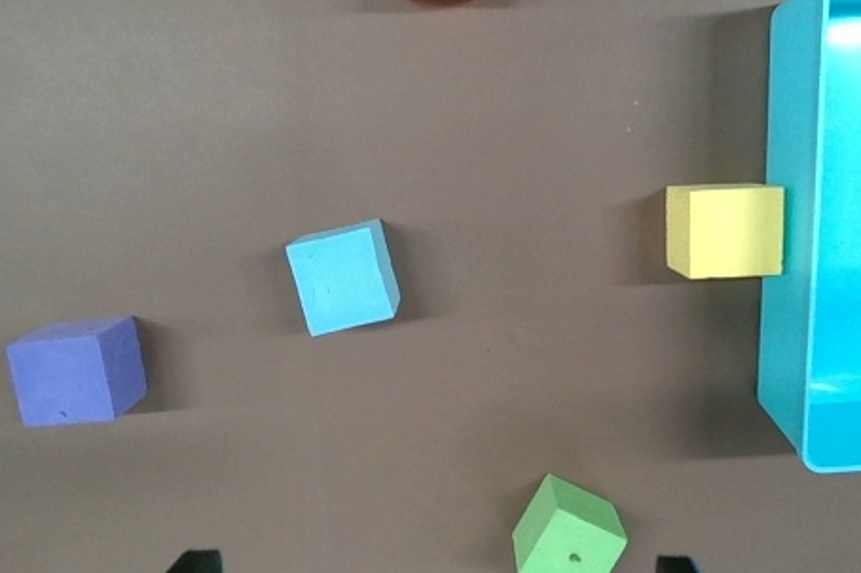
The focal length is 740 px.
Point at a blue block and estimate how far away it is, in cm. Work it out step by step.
Location: (78, 372)
Edge pixels: (72, 323), (82, 422)
Span in pixels = √((82 - 72)² + (422 - 323)²) = 100 px
Physical span ≈ 6.8 cm
Depth = focal length · physical span / span in pixels = 740 · 6.8 / 100 = 50.3 cm
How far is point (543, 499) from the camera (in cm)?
55.9
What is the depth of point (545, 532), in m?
0.524
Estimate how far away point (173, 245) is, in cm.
53.1
